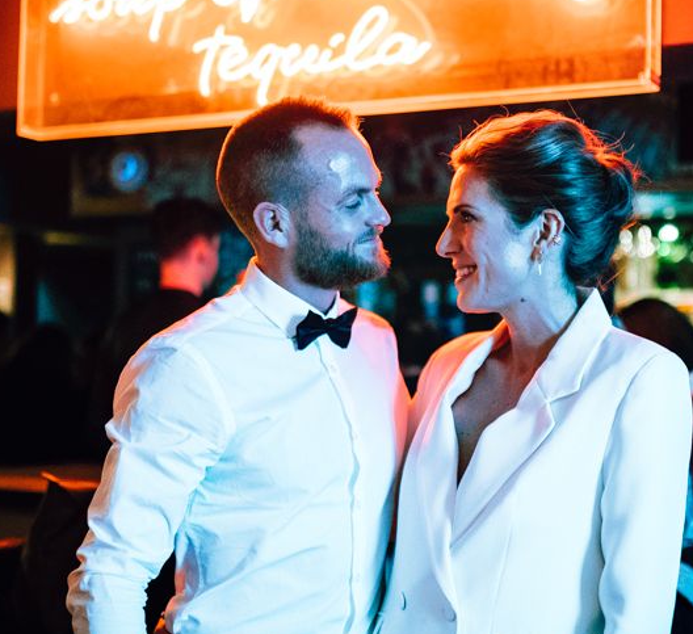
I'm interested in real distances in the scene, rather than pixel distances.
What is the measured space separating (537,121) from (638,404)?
0.63 m

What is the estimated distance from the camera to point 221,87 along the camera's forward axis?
11.1ft

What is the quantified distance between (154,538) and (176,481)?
0.37 feet

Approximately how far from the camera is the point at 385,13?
3.18m

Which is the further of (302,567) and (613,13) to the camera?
(613,13)

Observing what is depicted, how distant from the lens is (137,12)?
3468mm

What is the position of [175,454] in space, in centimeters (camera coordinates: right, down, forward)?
(-32, 25, 194)

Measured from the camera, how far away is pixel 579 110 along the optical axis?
6637 mm

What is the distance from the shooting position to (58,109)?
3.63m

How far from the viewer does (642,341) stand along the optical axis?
1976mm

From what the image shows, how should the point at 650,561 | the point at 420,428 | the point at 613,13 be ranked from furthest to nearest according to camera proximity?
the point at 613,13 > the point at 420,428 > the point at 650,561

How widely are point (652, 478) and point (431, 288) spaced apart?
620cm

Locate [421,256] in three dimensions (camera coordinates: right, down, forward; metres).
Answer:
(0.58, -0.46, 8.12)

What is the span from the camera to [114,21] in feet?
11.6

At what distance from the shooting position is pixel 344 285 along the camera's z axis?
2.23 metres

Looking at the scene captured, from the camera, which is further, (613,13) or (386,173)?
(386,173)

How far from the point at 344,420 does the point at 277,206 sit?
0.47m

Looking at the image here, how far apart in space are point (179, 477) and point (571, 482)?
0.71m

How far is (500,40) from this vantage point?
305 centimetres

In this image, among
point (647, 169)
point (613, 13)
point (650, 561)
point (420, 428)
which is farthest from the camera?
point (647, 169)

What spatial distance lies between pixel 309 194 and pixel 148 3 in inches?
62.3

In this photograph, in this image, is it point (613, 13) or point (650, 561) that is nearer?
point (650, 561)

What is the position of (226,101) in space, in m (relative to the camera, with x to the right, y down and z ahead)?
(-0.39, -0.69, 3.37)
